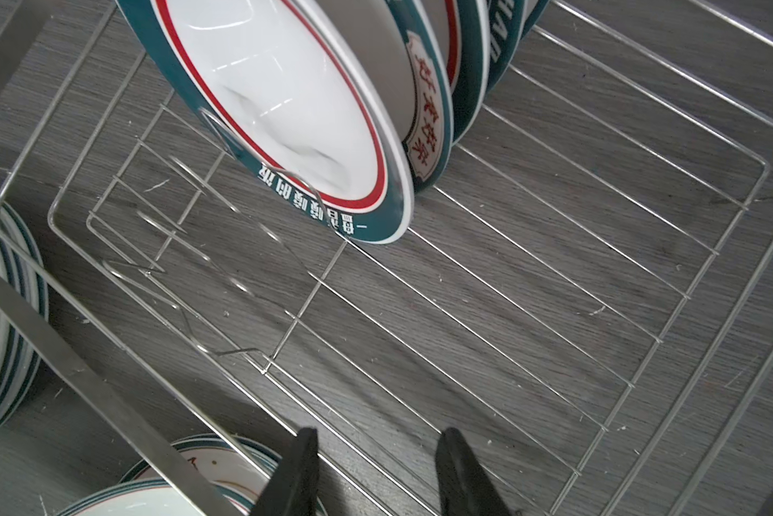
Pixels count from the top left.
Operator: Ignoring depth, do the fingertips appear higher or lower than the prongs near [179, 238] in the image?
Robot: Lower.
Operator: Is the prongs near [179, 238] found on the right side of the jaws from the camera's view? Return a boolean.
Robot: False
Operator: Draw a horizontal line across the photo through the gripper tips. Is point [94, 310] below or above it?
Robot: Above.
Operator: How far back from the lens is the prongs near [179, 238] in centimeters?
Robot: 28.6cm.
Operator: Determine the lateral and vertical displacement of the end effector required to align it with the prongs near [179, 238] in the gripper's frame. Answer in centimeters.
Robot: Left 15.4cm and down 4.2cm.
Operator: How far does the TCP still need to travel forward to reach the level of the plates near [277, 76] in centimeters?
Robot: 11.9cm.
